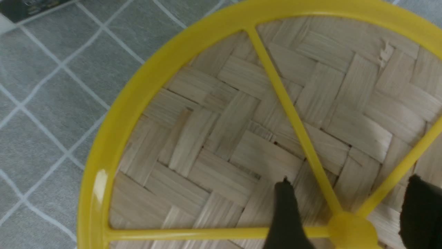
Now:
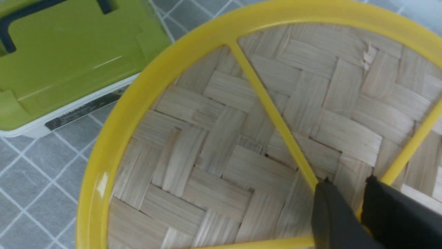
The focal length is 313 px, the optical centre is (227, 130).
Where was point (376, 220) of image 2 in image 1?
on the gripper
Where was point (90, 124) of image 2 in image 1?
[78, 19]
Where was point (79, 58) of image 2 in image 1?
out of view
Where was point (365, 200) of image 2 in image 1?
on the gripper
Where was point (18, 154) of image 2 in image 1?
out of view
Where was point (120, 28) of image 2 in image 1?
out of view
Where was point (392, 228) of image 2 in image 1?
on the gripper
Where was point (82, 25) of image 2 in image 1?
out of view
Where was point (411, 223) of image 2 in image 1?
on the gripper
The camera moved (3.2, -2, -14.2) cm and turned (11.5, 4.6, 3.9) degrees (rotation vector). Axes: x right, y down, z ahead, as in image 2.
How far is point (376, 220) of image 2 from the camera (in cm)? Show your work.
Same point in image 1: it moves with the camera, so can't triangulate
Depth by eye ≈ 9.9 cm
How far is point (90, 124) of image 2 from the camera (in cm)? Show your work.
Same point in image 1: (78, 19)
Lens distortion: small
With the camera's turn undone = (78, 19) rotated by (-11.5, -4.6, -3.9) degrees = (49, 94)
Shift in x = 49 - 90 = -41 px
Pixels from centre = 49 - 227 = -178 px
Depth = (focal length × move right - pixels from centre × move ahead) / shift = (313 × 3.2 - (-178) × (-14.2)) / (-41) = (1001.6 - 2527.6) / (-41) = -1526 / (-41) = 37.2 cm
